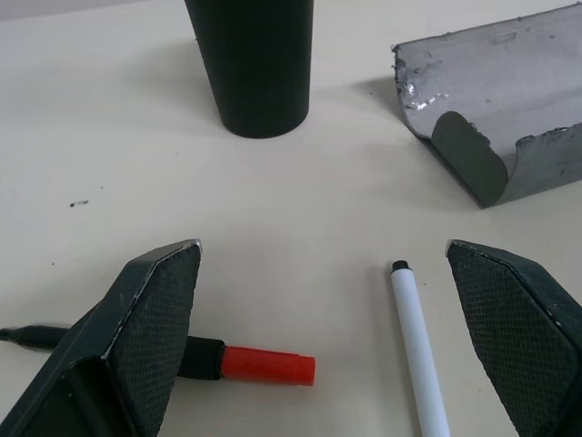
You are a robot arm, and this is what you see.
Operator: Give the 3D distance separating point 198,385 and point 369,171. Measure in inches. Round it.
Robot: 5
Operator: how far away is the red marker at 264,363 from the camera in this shot
Measure in inches. Round it.
Robot: 5
Operator: Can you see whether point 546,374 or point 369,171 is farther from the camera?
Robot: point 369,171
